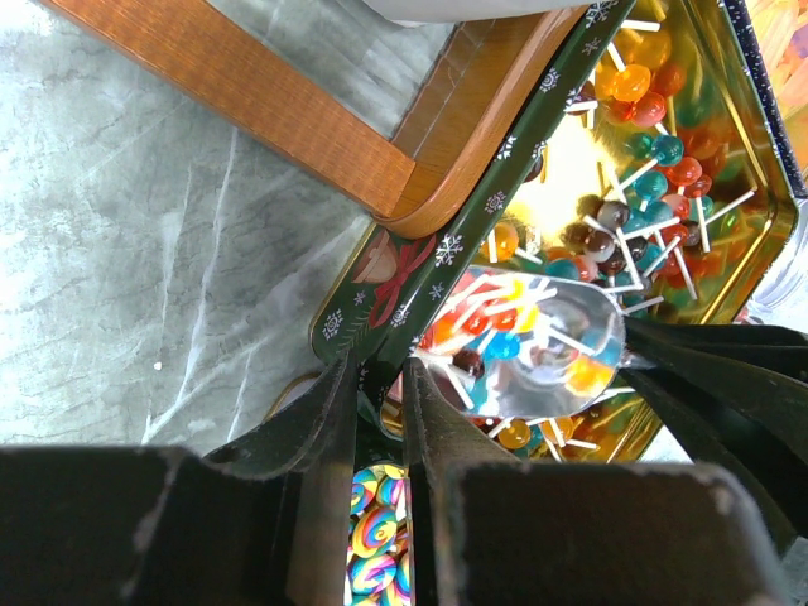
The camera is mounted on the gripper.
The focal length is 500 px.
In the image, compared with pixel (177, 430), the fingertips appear higher.
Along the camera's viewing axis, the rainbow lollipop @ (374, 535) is 222 millimetres out.
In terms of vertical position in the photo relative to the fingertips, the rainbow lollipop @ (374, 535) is further down.
